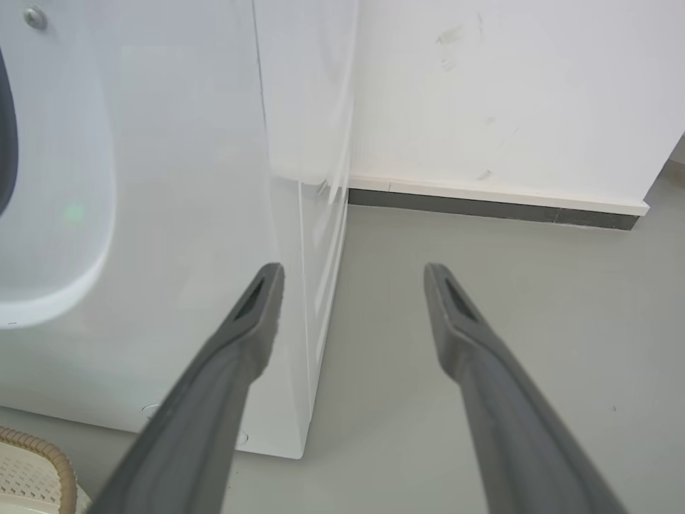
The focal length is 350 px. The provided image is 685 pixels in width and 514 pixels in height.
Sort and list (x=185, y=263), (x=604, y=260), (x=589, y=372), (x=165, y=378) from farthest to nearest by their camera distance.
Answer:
(x=604, y=260), (x=589, y=372), (x=165, y=378), (x=185, y=263)

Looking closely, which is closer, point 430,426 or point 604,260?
point 430,426

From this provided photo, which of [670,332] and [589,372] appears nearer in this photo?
[589,372]

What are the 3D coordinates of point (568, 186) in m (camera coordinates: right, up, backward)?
(0.502, 0.157, -0.766)

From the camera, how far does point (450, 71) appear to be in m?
0.655

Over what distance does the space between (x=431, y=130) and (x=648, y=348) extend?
1.833 ft

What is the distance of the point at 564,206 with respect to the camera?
0.787 m

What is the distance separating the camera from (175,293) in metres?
0.225

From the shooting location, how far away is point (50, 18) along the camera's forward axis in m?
0.143

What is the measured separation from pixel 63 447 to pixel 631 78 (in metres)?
1.067

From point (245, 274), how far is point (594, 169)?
82.2cm

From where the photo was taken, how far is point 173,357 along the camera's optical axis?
0.924 ft

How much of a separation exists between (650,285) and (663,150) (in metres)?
0.282

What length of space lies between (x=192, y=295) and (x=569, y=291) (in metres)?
0.695

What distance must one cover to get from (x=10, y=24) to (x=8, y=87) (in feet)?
0.111

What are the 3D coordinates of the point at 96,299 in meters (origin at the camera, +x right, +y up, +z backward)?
(-0.167, -0.029, -0.239)

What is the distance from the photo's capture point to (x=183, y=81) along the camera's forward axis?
13.6 centimetres

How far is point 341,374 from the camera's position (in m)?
0.530

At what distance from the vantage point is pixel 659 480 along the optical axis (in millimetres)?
420

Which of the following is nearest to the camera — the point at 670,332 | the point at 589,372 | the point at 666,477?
the point at 666,477

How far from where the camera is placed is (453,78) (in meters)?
0.663

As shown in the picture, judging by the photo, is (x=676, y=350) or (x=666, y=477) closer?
(x=666, y=477)

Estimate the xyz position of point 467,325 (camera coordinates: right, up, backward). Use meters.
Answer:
(0.030, -0.016, -0.084)
